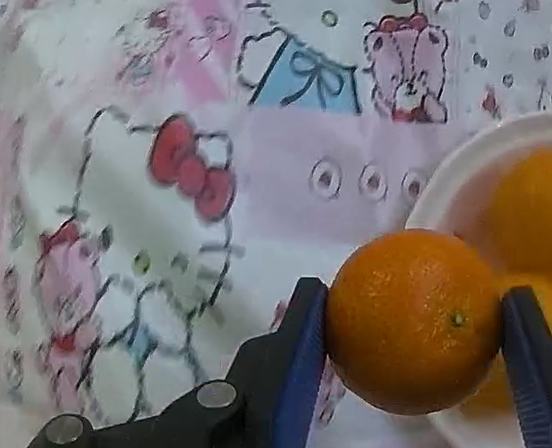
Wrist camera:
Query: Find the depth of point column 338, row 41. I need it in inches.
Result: Approximately 9.8 in.
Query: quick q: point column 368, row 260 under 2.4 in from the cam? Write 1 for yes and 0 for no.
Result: 0
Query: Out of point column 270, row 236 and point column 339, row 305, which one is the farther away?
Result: Point column 270, row 236, by depth.
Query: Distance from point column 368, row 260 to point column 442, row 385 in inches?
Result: It's about 1.2 in.
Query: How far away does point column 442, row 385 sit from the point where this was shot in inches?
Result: I'd say 4.0 in.
